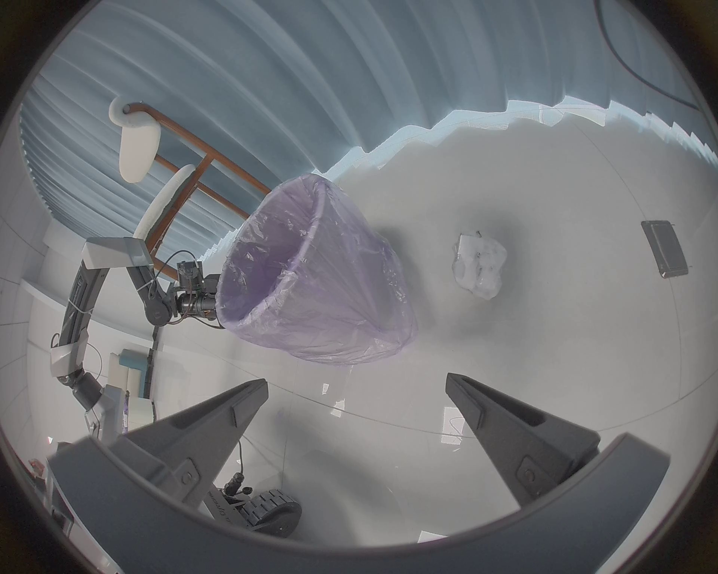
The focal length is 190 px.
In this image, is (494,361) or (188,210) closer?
(494,361)

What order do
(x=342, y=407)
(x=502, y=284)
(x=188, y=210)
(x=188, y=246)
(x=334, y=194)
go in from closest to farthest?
(x=334, y=194), (x=502, y=284), (x=342, y=407), (x=188, y=210), (x=188, y=246)

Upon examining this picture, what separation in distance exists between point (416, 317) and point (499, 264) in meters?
0.166

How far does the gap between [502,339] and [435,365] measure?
114mm

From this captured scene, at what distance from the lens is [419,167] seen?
0.476 m

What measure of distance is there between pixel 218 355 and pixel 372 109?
1.107m

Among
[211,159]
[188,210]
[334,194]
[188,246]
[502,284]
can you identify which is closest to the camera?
[334,194]

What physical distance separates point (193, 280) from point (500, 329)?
572 millimetres

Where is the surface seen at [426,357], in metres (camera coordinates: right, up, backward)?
(0.112, -0.118, -0.300)

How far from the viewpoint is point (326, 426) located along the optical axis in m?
0.340

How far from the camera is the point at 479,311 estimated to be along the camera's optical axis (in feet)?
0.919

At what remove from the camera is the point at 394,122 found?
523 mm

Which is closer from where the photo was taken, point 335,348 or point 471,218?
point 335,348

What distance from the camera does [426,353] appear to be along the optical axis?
0.303m

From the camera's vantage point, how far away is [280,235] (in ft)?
1.051

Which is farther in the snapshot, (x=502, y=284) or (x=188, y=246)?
(x=188, y=246)

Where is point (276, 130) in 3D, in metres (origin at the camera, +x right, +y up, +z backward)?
(-0.312, 0.589, -0.575)

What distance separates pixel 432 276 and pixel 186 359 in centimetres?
148.5

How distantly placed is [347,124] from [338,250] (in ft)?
1.866

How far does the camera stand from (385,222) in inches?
18.28

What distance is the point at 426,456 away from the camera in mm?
231

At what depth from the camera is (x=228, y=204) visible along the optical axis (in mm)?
802

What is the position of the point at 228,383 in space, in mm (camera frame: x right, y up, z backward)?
(-494, -367, -598)
